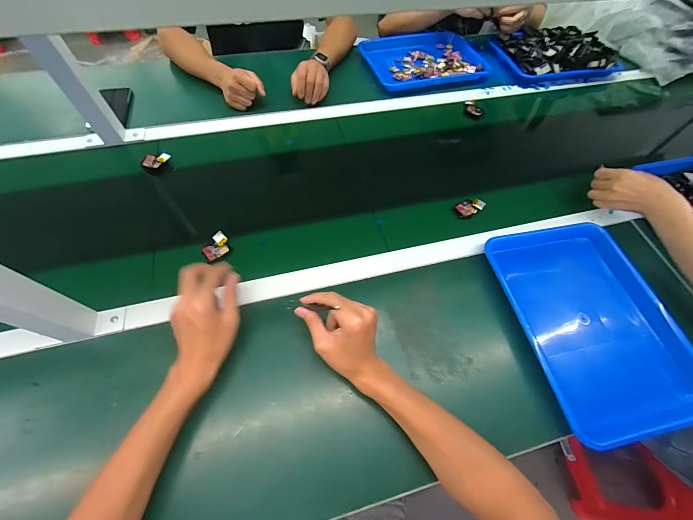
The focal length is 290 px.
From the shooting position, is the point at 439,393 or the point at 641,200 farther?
the point at 641,200

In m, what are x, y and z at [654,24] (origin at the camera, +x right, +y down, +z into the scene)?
(0.891, -0.682, 0.847)

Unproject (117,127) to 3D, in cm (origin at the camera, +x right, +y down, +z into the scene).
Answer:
(-49.3, -28.4, 63.0)

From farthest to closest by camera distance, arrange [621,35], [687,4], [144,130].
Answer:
[621,35]
[687,4]
[144,130]

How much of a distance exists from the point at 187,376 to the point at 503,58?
109.8 centimetres

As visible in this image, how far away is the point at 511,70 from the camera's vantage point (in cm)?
83.3

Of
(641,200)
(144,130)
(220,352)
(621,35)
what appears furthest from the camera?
(621,35)

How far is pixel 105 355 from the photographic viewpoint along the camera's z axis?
41.7cm

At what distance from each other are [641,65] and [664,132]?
510 mm

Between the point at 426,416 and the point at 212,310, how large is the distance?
305 mm

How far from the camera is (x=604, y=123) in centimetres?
104.7

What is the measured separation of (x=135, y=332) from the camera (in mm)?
440

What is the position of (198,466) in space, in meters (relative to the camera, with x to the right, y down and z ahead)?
(-0.194, 0.270, 0.385)

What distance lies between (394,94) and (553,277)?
57.0cm

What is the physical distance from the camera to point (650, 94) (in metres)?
0.88

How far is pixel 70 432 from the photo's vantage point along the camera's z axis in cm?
40.9

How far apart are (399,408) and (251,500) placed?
229mm

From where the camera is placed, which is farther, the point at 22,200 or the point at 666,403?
the point at 22,200

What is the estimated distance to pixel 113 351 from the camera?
1.382ft

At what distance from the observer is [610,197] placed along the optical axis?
1.820 feet

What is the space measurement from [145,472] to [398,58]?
1044 millimetres

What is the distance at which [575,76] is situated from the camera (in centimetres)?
82.9
